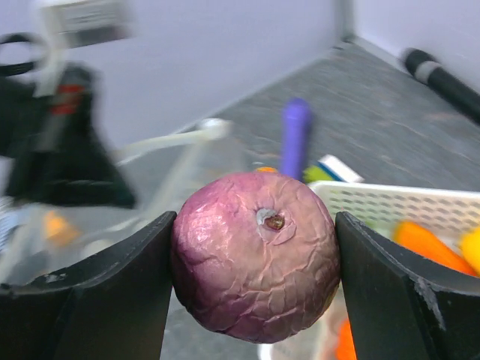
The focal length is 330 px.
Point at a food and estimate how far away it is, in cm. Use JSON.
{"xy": [255, 258], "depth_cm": 11.0}
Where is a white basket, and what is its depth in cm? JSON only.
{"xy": [449, 211], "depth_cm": 34.8}
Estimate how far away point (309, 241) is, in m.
0.117
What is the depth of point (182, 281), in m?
0.115
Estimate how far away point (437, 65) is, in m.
0.531
